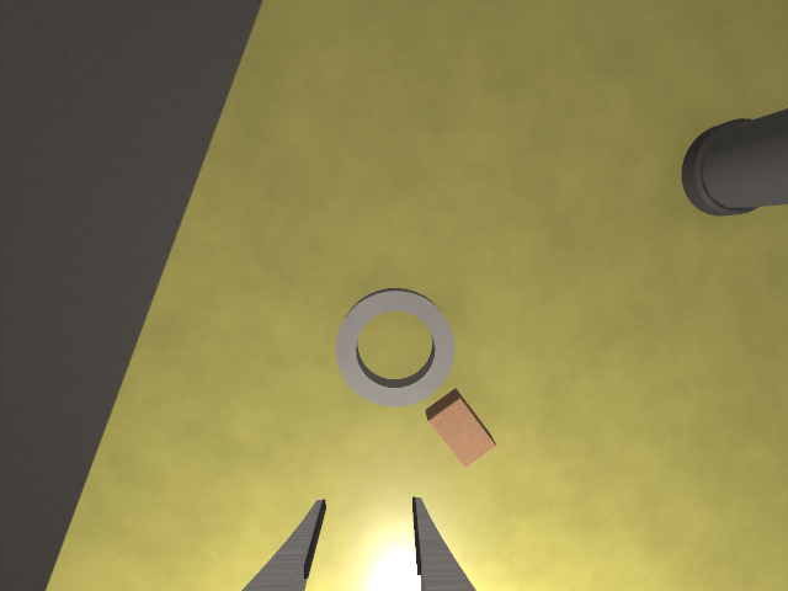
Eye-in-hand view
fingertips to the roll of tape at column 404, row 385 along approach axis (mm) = 234
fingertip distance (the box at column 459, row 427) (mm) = 256
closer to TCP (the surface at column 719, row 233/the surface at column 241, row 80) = surface at column 241, row 80
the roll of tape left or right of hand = right
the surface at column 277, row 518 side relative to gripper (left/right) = left
